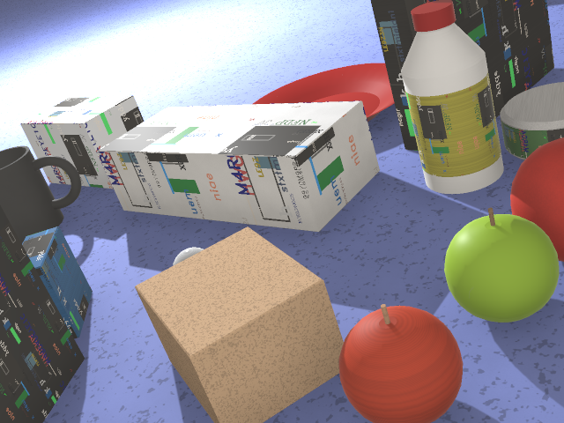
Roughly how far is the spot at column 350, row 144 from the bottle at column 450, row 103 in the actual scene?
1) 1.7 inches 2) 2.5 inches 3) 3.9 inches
3
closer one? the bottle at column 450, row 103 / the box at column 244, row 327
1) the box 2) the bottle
1
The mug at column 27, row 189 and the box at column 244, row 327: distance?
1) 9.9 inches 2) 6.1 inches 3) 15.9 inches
3
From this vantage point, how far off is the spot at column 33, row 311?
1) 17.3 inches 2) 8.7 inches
1
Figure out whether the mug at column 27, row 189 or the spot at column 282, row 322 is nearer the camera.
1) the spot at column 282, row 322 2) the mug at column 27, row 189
1
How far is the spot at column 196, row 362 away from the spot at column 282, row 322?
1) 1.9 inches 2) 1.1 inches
1
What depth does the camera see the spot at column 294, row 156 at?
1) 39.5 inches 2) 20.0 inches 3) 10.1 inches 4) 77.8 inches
2
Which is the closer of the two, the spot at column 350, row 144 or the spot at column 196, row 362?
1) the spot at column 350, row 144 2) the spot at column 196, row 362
2
